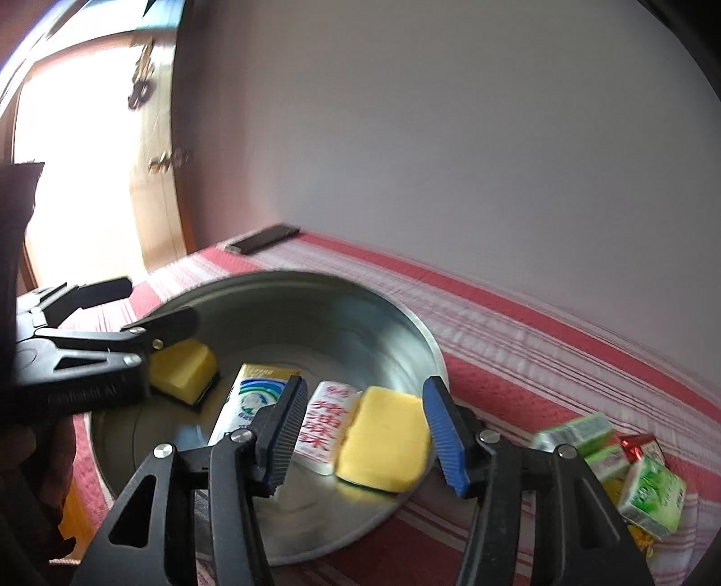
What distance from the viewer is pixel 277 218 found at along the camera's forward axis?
0.646m

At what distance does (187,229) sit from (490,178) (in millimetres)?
867

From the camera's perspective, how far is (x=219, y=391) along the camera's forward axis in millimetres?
226

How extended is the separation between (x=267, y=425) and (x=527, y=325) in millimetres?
353

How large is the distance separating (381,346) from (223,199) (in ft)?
2.531

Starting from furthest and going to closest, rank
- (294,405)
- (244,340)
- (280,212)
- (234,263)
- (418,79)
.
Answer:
(280,212) → (234,263) → (418,79) → (244,340) → (294,405)

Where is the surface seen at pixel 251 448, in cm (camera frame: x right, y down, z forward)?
(-3.4, 4.1, 7.1)

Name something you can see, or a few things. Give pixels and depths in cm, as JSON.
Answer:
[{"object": "round metal basin", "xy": [405, 324], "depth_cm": 22.1}, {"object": "yellow sponge", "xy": [383, 437], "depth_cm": 16.6}, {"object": "white tissue pack", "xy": [248, 405], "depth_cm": 18.1}, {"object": "white snack packet", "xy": [326, 418], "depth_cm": 18.2}]

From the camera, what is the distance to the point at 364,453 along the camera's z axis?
0.515 feet

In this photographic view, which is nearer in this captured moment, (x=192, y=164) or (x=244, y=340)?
(x=244, y=340)

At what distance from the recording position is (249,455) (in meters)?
0.070

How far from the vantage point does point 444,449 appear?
8.6 centimetres

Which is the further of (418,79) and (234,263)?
(234,263)

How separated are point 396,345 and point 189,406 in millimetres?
195

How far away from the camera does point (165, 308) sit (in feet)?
0.746

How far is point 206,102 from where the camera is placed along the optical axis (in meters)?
0.596

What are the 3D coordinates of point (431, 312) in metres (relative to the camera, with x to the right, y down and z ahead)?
(0.087, 0.002, 0.349)

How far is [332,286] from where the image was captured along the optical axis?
267mm
